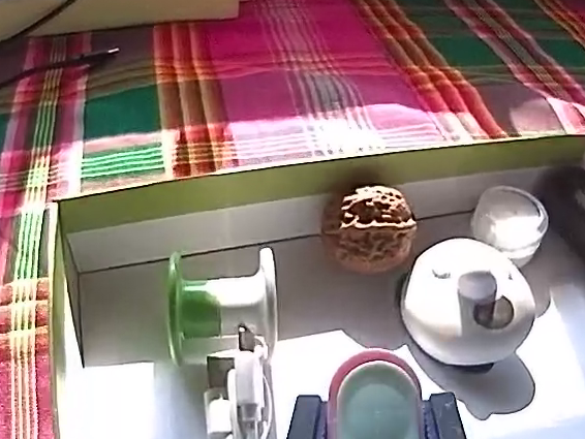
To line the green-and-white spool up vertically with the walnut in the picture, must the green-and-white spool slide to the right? yes
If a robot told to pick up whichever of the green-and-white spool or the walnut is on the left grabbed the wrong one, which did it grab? the walnut
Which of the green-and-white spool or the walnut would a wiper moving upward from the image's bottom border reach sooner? the green-and-white spool
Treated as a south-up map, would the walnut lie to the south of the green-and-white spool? yes
